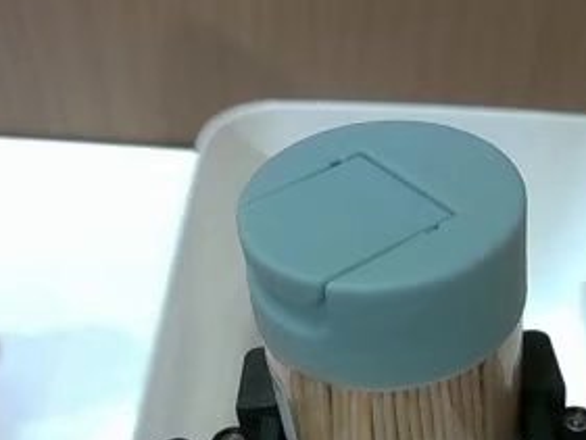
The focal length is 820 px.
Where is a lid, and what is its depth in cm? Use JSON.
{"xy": [380, 228], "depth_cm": 11.9}
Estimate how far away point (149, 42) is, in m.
0.46
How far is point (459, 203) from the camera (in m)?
0.12
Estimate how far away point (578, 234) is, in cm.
37.8
